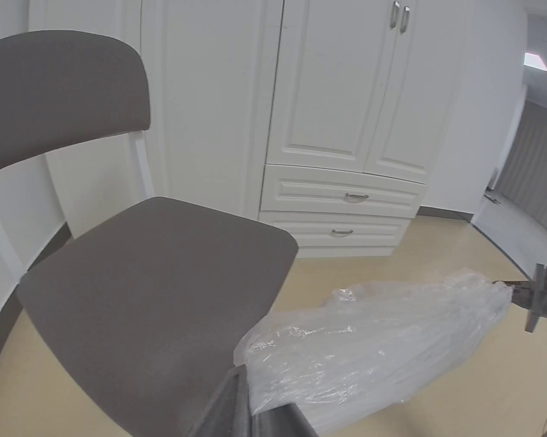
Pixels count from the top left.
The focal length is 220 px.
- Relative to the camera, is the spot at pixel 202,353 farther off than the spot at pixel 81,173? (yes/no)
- no
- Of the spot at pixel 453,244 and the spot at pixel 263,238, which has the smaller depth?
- Comparing how far the spot at pixel 453,244 and the spot at pixel 263,238 are from the camera, the nearer is the spot at pixel 263,238.
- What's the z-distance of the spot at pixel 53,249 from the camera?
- In camera coordinates, the spot at pixel 53,249 has a depth of 0.766 meters.
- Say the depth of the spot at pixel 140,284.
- The picture puts the spot at pixel 140,284 at a depth of 0.255 meters.
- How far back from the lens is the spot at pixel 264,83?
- Looking through the camera, the spot at pixel 264,83 is about 0.647 meters away.
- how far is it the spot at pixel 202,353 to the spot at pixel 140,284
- Measured point to point, the spot at pixel 202,353 and the spot at pixel 140,284 are 0.134 meters apart.
